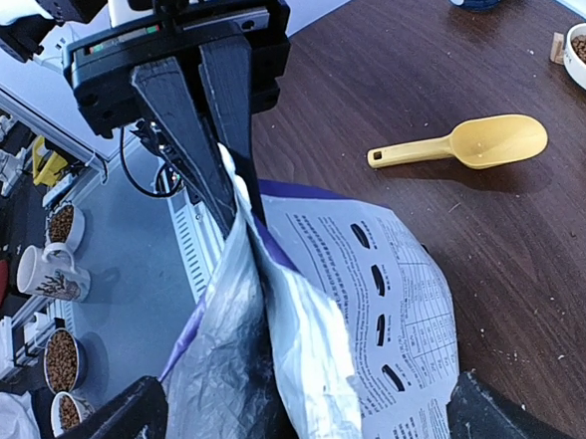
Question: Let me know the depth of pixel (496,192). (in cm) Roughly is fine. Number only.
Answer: 36

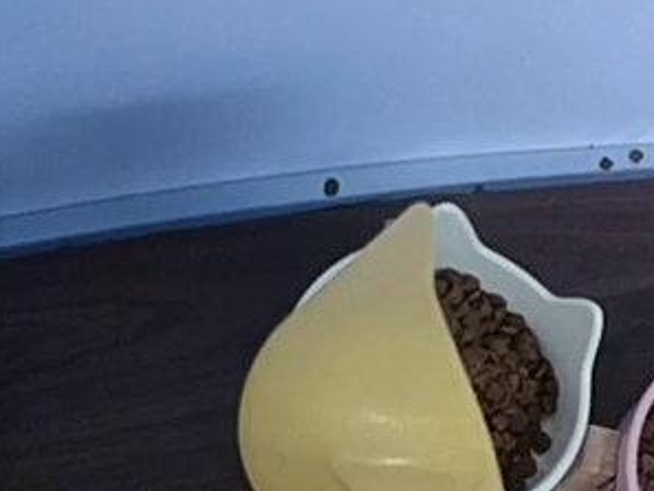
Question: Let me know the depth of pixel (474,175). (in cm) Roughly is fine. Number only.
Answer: 42

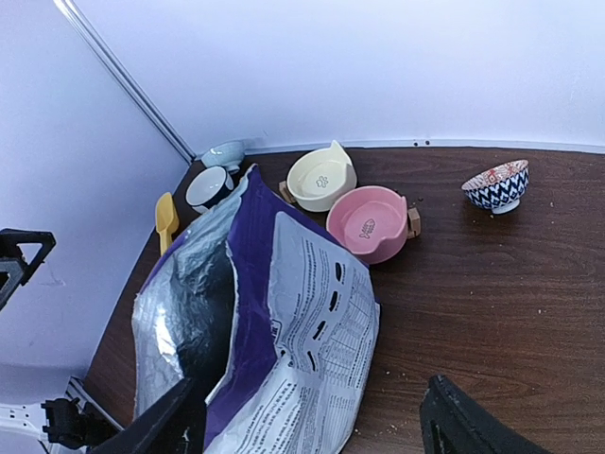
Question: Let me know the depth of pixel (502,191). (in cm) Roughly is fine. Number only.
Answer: 39

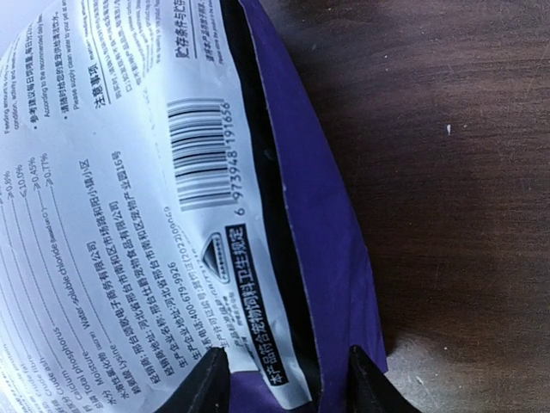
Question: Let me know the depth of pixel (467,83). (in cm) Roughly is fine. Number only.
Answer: 12

